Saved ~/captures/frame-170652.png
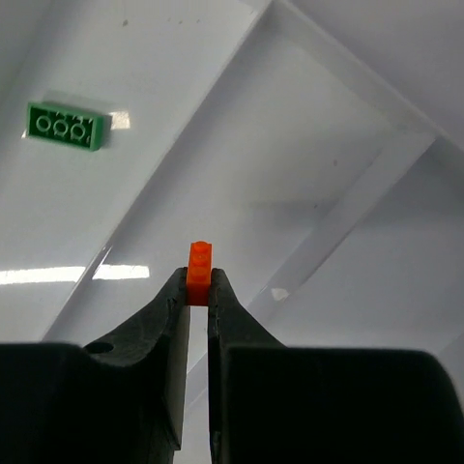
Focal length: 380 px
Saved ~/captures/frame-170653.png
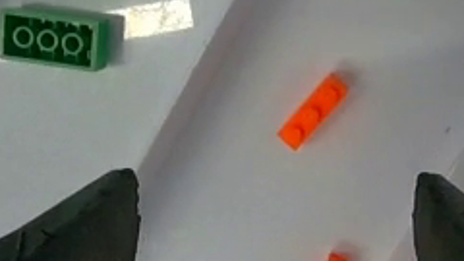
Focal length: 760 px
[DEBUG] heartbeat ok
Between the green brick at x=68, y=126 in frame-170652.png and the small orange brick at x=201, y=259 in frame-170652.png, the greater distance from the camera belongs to the green brick.
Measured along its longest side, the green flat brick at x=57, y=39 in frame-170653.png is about 37 mm.
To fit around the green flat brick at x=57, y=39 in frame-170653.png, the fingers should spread 19 mm.
